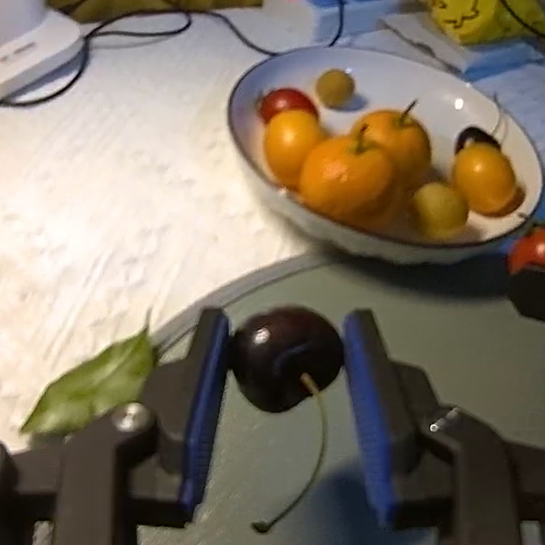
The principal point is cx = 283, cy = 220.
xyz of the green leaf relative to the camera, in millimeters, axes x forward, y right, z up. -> [161, -67, -65]
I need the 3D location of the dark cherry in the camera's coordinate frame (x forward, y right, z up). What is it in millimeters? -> [113, 1, -36]
